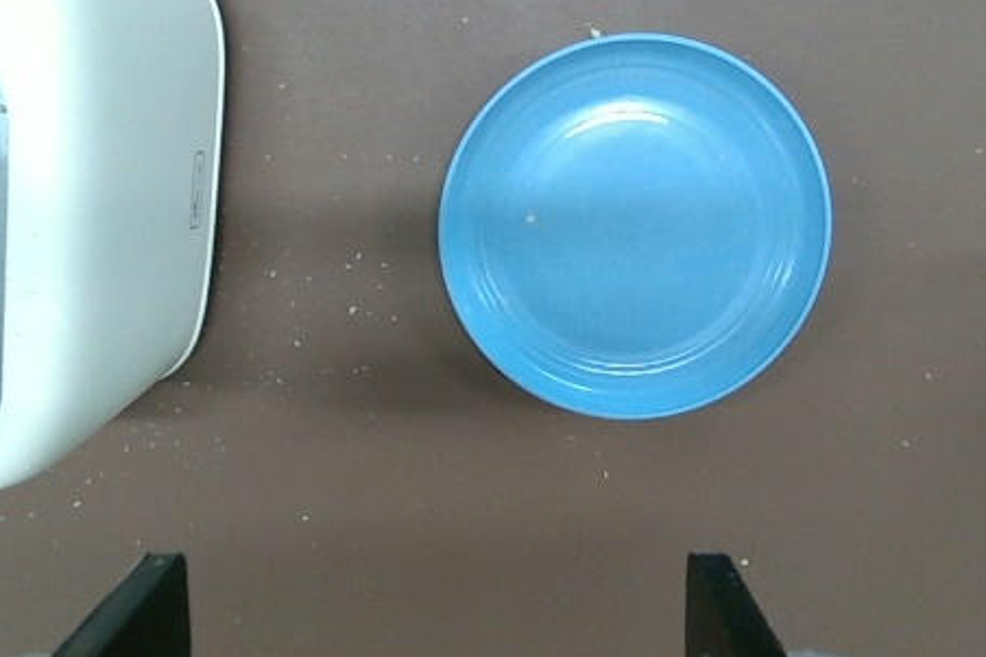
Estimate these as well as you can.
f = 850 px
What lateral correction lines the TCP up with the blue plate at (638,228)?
The sideways correction needed to align the end effector with the blue plate at (638,228) is 0.086 m right.
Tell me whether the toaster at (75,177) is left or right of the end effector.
Relative to the end effector, the toaster at (75,177) falls on the left.
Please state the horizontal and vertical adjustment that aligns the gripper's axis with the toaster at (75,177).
The in-plane displacement from the gripper axis to the toaster at (75,177) amounts to 0.135 m left and 0.076 m up.
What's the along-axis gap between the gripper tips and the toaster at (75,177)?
The fingertips would draw level with the toaster at (75,177) after a forward move of 0.133 m.
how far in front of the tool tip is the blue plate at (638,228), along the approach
The forward offset of the blue plate at (638,228) from the gripper's fingertips along the gripper's pointing direction is 0.287 m.
